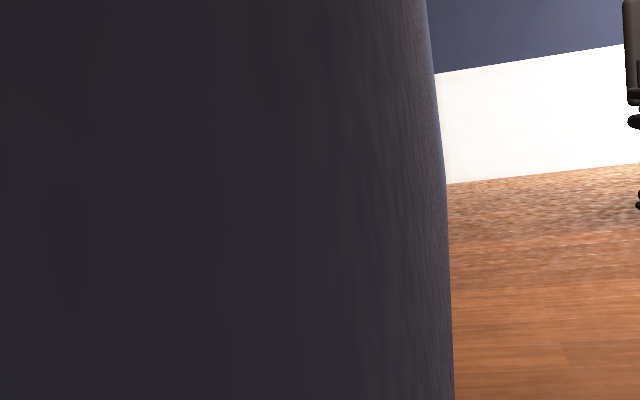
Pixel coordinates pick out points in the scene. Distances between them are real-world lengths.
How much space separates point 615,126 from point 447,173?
1.418m

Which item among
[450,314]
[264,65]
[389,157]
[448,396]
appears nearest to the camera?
[264,65]

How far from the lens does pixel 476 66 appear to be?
15.849 ft

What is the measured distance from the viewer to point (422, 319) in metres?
0.777

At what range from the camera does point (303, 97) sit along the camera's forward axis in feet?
0.844

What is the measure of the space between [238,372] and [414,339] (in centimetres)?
51.3

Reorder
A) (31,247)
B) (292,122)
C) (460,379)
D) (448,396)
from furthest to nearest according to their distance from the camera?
(460,379), (448,396), (292,122), (31,247)

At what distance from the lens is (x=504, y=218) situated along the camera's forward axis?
359.1cm

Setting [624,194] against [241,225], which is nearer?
[241,225]

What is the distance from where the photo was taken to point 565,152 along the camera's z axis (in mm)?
4792

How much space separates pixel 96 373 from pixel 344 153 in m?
0.258

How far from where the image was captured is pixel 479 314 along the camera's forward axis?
2.224 metres

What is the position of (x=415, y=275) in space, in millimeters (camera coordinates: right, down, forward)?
(127, 100, 744)

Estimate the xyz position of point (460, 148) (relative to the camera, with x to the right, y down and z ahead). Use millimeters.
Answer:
(1246, -457, 4968)

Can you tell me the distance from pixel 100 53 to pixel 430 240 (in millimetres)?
1152

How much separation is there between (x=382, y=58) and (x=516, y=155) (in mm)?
4561

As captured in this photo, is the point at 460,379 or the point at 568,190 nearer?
the point at 460,379

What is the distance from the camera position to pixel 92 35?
0.345ft

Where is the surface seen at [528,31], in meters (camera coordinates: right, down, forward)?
(1.746, -1.411, 4.689)

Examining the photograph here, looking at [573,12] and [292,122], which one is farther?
[573,12]

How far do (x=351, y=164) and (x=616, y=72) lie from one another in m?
4.965

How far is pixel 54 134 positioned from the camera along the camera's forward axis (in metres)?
0.092

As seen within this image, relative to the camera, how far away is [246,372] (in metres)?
0.158
